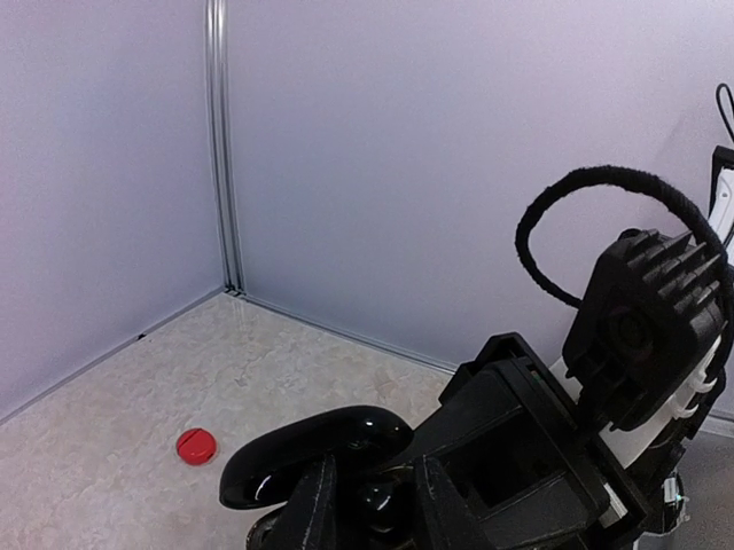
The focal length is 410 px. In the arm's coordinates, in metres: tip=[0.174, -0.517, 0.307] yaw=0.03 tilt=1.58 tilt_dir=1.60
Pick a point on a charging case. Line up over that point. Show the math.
Charging case: pixel (333, 453)
Going straight down, the gripper lands at: (373, 476)
Gap right in the picture: about -0.010 m
Gap up in the picture: about 0.001 m
Picture right, in the arm's axes = (cos(yaw), sin(yaw)) = (cos(0.03), sin(0.03)) = (1.000, 0.030)
Picture up, in the arm's axes = (-sin(yaw), cos(yaw)) = (-0.030, 1.000)
Move = gap right * picture right + gap up * picture up = -0.010 * (1.000, 0.030) + 0.001 * (-0.030, 1.000) = (-0.010, 0.001) m
Goal = tip + move = (0.174, -0.517) + (-0.010, 0.001) = (0.164, -0.516) m
Distance to move = sqrt((-0.010)^2 + 0.001^2) = 0.010 m
Lined up before the move (within 0.02 m)? 0.010 < 0.02, so yes
